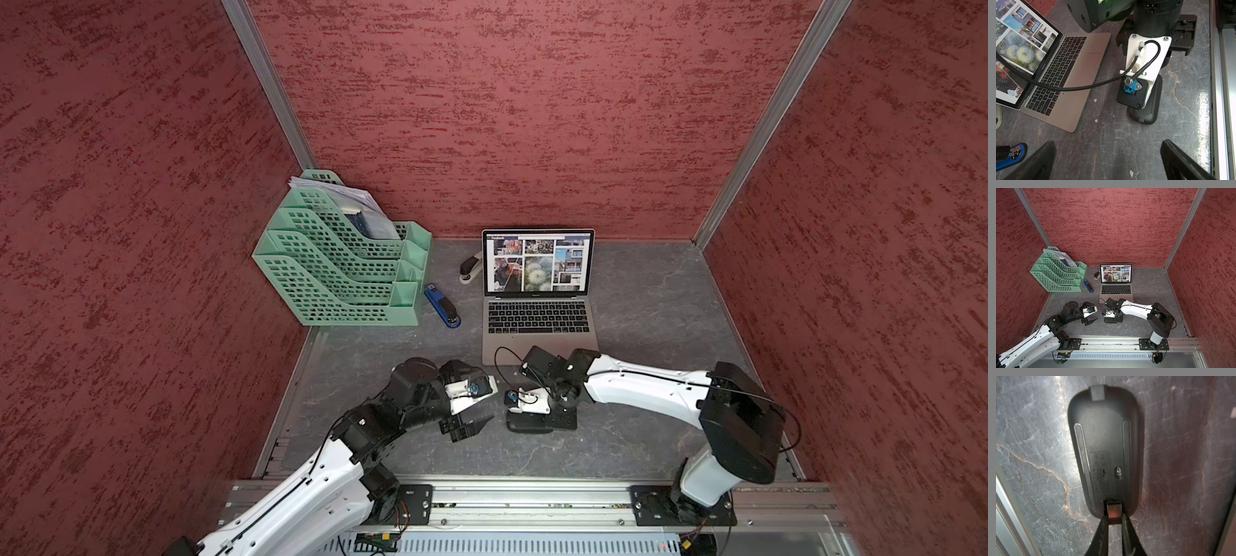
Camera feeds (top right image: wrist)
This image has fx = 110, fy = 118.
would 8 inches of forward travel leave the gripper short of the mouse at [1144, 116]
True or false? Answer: false
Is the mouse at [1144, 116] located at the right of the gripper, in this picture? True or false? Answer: true
